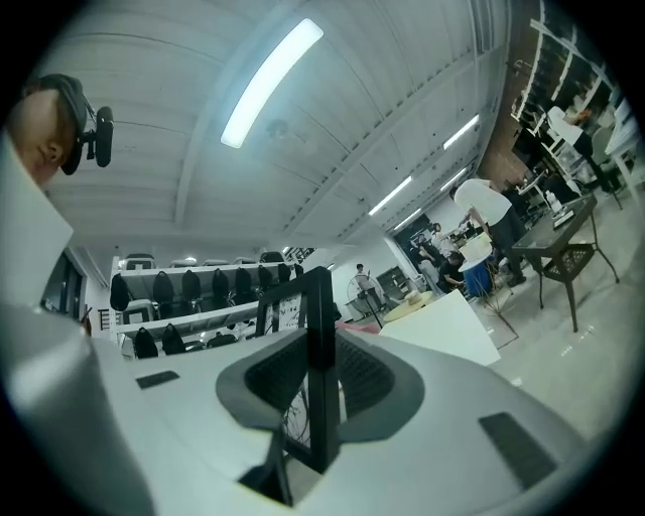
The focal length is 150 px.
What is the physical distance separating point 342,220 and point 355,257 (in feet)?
6.055

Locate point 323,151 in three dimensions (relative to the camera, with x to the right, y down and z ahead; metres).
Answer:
(0.027, -1.492, 1.931)

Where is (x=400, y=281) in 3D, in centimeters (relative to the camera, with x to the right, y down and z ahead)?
(251.2, 82.4, 444.8)

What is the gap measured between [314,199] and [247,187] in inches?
45.68

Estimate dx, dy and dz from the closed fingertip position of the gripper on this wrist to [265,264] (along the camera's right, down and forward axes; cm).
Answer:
(-64.4, 5.1, 161.1)

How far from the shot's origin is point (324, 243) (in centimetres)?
408.6

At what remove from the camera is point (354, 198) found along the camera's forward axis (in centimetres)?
330.9

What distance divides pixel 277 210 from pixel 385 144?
225.9 cm

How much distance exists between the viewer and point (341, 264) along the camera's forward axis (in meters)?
5.621

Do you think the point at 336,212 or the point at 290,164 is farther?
the point at 336,212

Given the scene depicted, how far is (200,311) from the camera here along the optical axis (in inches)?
43.48

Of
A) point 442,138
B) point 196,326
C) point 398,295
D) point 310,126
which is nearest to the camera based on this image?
point 196,326

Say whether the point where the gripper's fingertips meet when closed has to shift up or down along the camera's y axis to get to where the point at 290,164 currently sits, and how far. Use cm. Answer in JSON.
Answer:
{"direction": "up", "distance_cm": 131.6}

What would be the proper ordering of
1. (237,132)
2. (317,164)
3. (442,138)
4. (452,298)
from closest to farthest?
(452,298) < (237,132) < (317,164) < (442,138)

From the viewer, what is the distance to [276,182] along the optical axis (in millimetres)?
2067

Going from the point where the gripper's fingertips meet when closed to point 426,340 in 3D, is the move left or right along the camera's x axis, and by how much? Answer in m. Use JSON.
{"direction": "right", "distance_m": 0.473}

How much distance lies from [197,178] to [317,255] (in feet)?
14.154

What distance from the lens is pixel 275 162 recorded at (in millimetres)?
1770

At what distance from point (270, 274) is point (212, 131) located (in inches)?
64.56

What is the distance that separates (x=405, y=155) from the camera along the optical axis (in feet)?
8.724

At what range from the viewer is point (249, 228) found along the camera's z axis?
100.78 inches

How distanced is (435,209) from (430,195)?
2.112 feet

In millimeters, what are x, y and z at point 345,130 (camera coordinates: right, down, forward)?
(333, -1734, 1741)

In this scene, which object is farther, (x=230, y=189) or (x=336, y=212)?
(x=336, y=212)

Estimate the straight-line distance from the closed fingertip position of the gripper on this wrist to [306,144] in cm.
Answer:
184.4

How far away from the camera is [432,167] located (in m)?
3.362
